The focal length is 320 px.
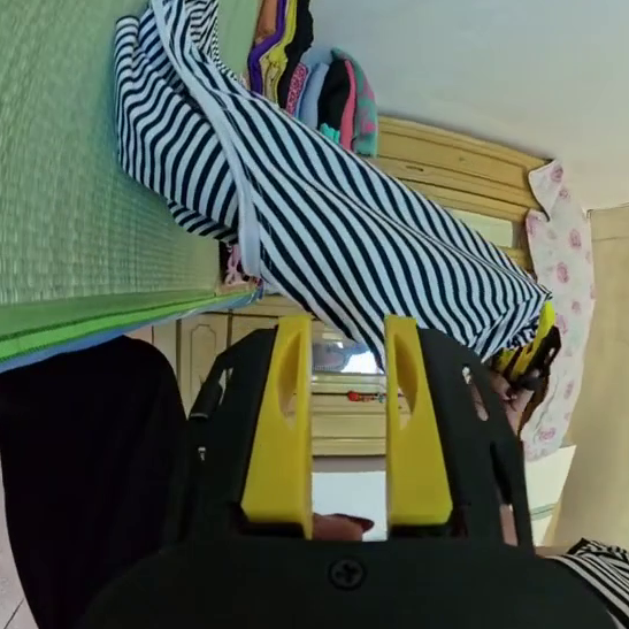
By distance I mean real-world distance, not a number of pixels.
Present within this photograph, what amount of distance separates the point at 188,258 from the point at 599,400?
3297mm

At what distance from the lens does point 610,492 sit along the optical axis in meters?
1.794

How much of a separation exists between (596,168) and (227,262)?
236.9 cm

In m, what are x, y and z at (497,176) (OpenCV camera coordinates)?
(1.028, -0.811, 1.584)

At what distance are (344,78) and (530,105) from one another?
93.0 centimetres

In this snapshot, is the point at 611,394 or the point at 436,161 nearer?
the point at 436,161

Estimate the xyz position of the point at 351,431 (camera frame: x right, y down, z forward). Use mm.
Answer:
(194, 639, 1694)

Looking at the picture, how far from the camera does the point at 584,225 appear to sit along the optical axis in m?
1.645

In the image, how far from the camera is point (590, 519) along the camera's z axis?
6.320 feet

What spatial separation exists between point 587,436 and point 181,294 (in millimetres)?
3427

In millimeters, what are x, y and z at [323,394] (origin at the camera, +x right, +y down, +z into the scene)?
(43, 413, 1643)

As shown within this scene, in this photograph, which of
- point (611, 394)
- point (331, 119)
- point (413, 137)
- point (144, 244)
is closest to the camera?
point (144, 244)

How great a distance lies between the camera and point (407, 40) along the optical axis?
0.961 m

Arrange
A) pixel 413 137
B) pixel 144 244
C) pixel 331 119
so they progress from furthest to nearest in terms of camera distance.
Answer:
pixel 413 137 → pixel 331 119 → pixel 144 244

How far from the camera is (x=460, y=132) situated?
1591 mm

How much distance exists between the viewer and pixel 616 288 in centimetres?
200.2

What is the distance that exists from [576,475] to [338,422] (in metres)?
2.644

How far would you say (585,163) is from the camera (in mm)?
1513

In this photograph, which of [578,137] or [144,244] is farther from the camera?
[578,137]

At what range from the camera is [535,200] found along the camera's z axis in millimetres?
1593

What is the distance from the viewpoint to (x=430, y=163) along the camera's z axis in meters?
1.557

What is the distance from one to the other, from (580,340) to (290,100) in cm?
211.3
